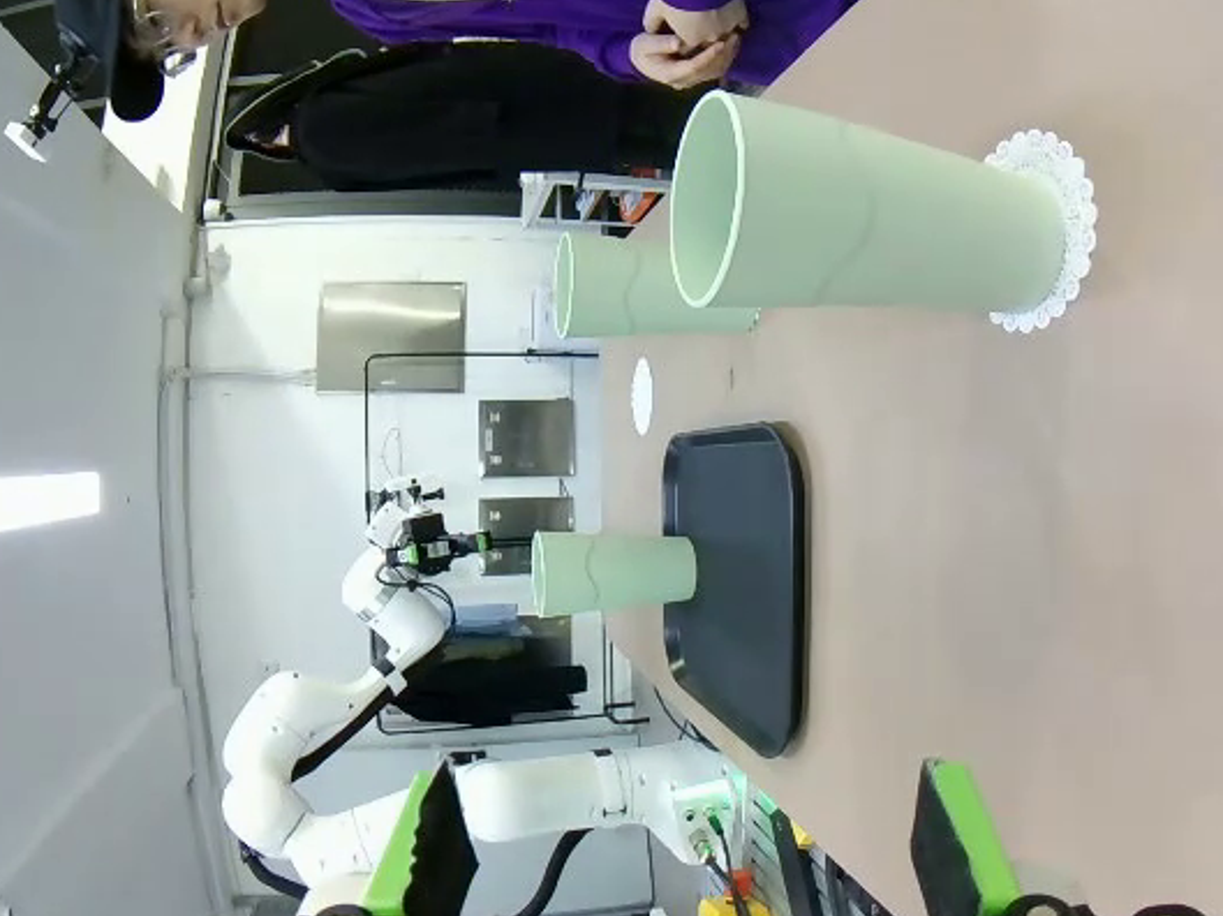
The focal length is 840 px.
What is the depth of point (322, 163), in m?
2.169
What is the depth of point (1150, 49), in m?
0.254
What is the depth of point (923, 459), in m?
0.449
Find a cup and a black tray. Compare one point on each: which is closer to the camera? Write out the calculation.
Cup: pixel (798, 207), depth ≈ 27.8 cm
Black tray: pixel (731, 482), depth ≈ 73.0 cm
Comparison: 27.8 < 73.0
Closer to the camera: cup
